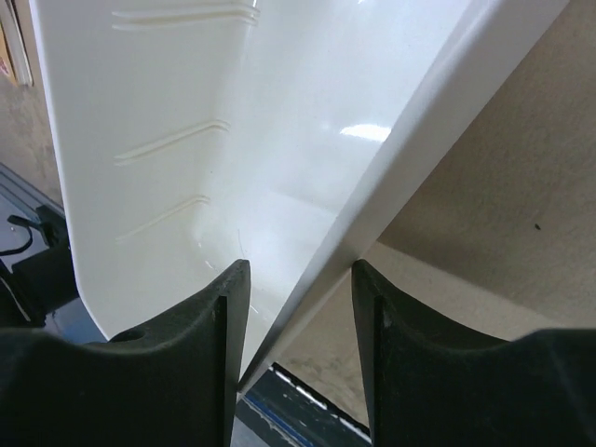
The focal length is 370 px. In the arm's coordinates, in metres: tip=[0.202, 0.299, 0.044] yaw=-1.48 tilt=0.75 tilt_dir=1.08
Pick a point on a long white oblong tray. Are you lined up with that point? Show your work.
Long white oblong tray: pixel (220, 128)
Going straight down, the gripper lands at: (346, 233)
Gap right in the image ~ -0.079 m
Gap up in the image ~ 0.039 m
Image right, in the arm's axes = (cos(yaw), sin(yaw)) = (cos(-1.48), sin(-1.48)) = (0.091, -0.996)
Image up, in the arm's axes = (-sin(yaw), cos(yaw)) = (0.996, 0.091)
Move = gap right * image right + gap up * image up = -0.079 * (0.091, -0.996) + 0.039 * (0.996, 0.091) = (0.032, 0.082) m
Goal = tip + move = (0.202, 0.299) + (0.032, 0.082) = (0.234, 0.381) m
Distance to move = sqrt(0.032**2 + 0.082**2) = 0.088 m
Lined up (within 0.02 m)? 0.088 >= 0.02, so no
